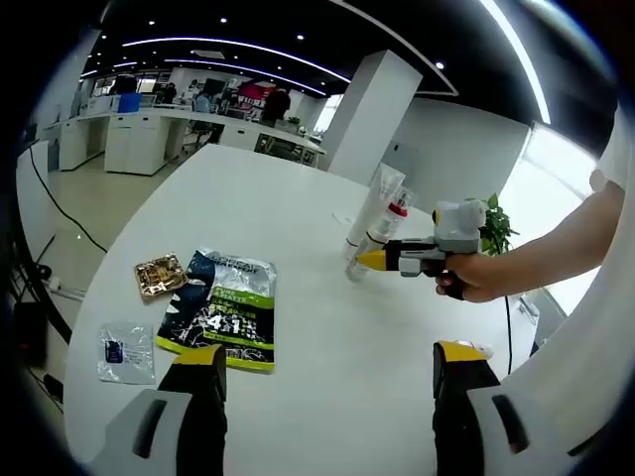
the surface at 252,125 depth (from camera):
2.25 metres.
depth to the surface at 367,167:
2.74 metres.
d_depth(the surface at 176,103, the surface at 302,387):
2.58 metres.
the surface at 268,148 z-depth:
2.97 metres.
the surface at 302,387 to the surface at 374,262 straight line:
0.20 metres.
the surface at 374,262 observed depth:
0.30 metres.
